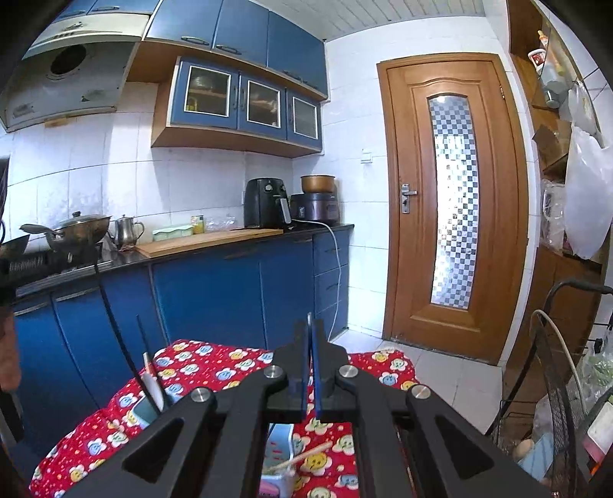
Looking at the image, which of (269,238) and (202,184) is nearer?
(269,238)

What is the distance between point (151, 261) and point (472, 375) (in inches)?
65.46

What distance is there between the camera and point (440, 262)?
1.230 meters

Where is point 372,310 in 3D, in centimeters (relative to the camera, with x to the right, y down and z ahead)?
(45.5, 31.1, 159.1)

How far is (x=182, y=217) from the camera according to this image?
3.827 feet

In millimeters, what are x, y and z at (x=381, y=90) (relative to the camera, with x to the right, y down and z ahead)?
(484, -1151, 1163)

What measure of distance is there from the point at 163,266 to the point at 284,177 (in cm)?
127.5

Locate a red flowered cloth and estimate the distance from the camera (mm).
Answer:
[215,364], 452 mm

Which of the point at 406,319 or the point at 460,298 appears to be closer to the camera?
the point at 460,298

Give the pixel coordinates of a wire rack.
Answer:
(567, 368)

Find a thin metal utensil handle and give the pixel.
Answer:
(310, 318)

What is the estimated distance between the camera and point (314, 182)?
1415 mm

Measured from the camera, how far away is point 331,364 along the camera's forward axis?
85mm

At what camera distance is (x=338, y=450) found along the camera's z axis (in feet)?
0.813

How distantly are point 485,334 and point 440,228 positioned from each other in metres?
0.718

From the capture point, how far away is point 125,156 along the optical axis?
832 mm

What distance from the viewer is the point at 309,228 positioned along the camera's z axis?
124.0cm

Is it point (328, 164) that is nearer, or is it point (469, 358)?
point (469, 358)

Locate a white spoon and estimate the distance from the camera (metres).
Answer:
(153,383), 0.219 metres

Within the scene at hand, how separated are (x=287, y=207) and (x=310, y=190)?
0.949 ft

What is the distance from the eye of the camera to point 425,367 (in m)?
1.195
